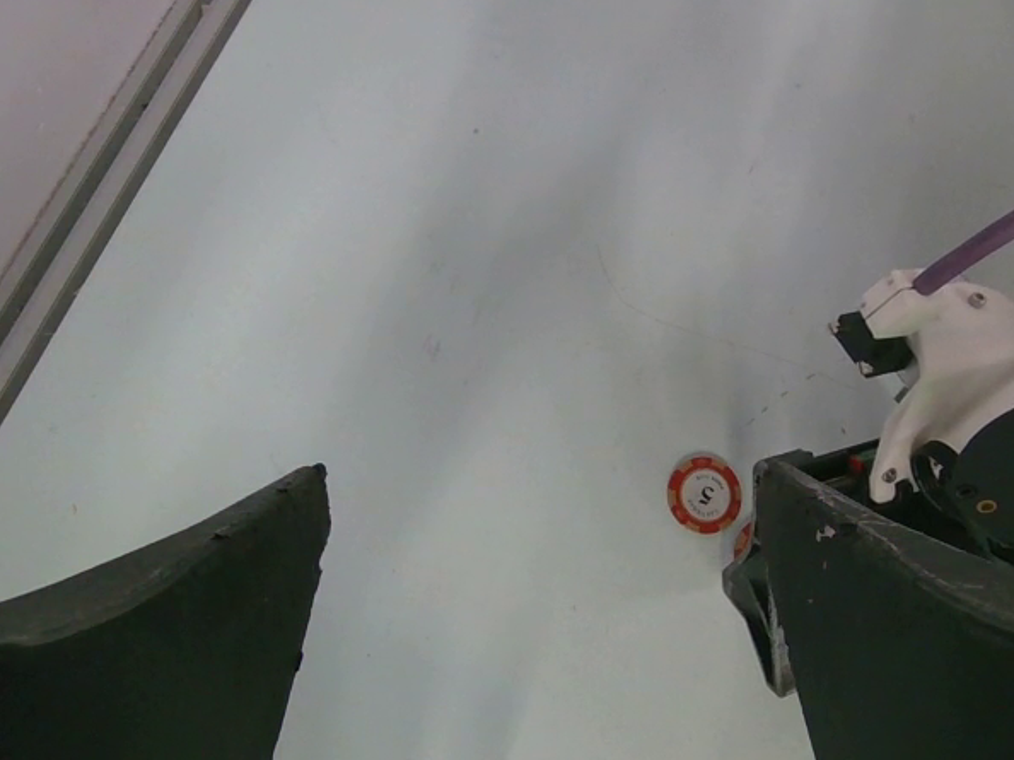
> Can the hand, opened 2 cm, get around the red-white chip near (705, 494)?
No
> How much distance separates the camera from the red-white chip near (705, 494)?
38.3 cm
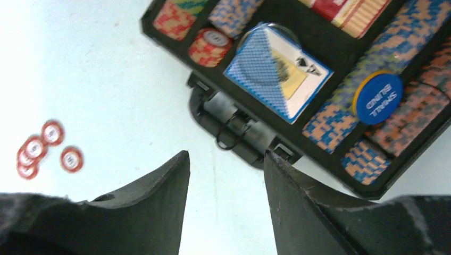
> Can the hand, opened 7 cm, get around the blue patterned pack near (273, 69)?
No
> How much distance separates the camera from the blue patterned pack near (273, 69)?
23.1 cm
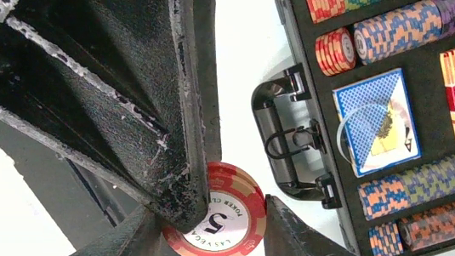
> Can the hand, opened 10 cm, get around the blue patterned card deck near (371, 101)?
Yes
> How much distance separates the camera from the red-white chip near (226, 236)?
9.5 cm
